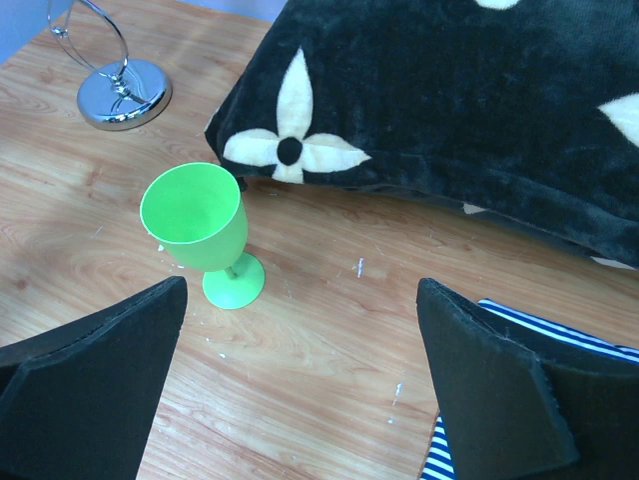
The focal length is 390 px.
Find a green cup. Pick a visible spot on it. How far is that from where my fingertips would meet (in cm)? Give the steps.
Where the fingertips would meet: pixel (299, 288), depth ≈ 14.9 cm
Green cup: pixel (192, 207), depth ≈ 36.9 cm
Forward = object depth - fingertip depth = 36.9 - 14.9 = 22.0 cm
Right of the fingertips ≈ -11.2 cm
Down from the fingertips ≈ -4.8 cm
Distance = sqrt(forward^2 + right^2 + down^2) = sqrt(22.0^2 + (-11.2)^2 + (-4.8)^2) = 25.1 cm
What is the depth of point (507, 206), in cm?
35.1
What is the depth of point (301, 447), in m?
0.380
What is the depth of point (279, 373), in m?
0.414
